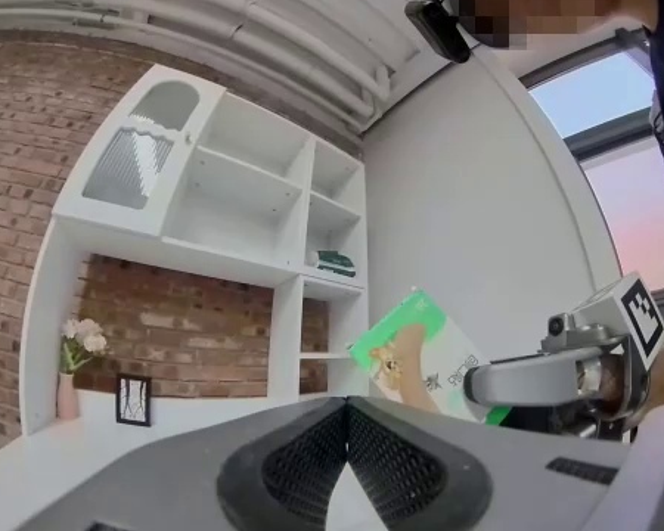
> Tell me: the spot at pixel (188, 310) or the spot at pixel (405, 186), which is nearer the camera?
spot at pixel (188, 310)
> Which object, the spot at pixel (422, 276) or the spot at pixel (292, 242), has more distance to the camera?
spot at pixel (422, 276)
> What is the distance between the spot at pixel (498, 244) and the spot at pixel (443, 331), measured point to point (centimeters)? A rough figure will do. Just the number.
89
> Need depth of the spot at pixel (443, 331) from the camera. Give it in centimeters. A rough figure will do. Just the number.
14
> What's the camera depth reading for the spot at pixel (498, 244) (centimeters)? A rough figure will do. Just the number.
78
